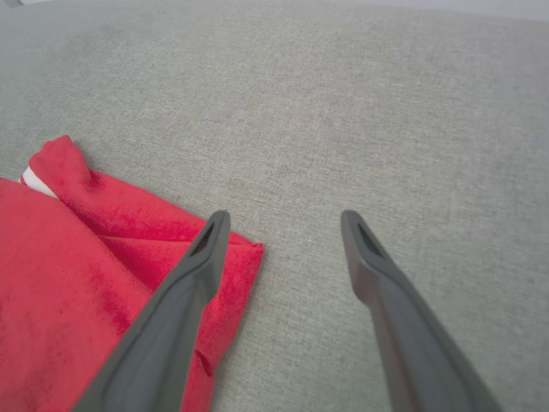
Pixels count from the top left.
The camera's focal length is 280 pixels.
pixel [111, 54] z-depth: 30 centimetres.
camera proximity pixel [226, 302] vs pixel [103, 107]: Pixel [226, 302].
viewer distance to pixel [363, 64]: 23 centimetres.
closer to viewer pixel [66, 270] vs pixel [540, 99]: Pixel [66, 270].
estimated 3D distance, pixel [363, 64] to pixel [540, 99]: 13 centimetres.
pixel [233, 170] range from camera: 20 centimetres.
